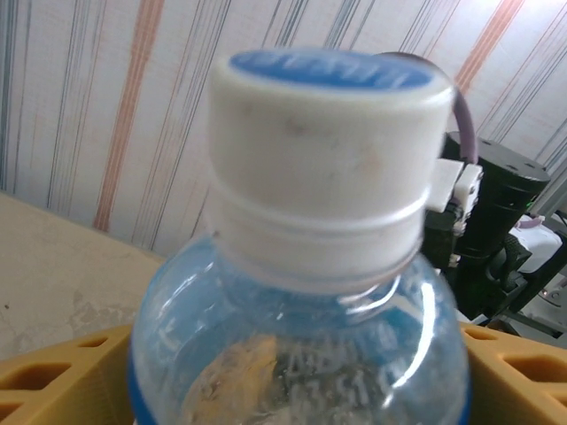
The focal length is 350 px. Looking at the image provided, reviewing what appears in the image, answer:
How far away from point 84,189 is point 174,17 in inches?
15.38

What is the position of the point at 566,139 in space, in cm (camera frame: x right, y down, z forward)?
(51.3, -12.7, 61.1)

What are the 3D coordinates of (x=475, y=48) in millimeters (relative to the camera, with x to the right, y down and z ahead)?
(320, -266, 560)

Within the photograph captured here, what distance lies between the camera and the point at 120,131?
0.66 metres

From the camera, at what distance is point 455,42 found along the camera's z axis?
21.98 inches

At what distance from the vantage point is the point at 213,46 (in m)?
0.58

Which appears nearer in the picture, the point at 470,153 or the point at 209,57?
the point at 470,153

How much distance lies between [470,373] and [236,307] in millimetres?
51

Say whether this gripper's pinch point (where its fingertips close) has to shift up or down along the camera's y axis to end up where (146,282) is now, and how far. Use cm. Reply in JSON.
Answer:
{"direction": "down", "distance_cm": 9.5}

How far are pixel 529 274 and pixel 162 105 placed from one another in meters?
0.62

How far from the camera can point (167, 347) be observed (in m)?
0.06

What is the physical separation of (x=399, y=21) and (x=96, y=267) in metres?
0.66

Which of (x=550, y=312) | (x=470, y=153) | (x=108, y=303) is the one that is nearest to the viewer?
(x=470, y=153)

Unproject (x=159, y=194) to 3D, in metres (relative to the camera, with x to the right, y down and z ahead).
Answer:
(-0.246, -0.033, 0.708)

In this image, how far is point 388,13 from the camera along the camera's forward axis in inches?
21.49

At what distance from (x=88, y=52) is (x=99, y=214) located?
322 mm

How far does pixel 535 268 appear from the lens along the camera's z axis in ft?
1.35

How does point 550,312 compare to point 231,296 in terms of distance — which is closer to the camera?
point 231,296

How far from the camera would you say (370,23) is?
55.4 centimetres

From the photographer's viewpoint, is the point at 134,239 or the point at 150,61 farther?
the point at 134,239

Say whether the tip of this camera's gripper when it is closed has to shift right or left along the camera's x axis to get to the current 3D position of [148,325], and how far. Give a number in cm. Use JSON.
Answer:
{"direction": "left", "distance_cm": 2.6}

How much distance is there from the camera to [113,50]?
599 millimetres

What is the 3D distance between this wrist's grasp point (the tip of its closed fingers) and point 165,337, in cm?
4.0

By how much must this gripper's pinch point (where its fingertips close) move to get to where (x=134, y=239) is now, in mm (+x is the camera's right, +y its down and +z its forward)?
(-322, 30, 665)

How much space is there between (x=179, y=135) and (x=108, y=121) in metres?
0.14

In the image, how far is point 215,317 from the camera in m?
0.06

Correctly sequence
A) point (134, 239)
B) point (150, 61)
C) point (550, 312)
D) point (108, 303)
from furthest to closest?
point (550, 312), point (134, 239), point (150, 61), point (108, 303)
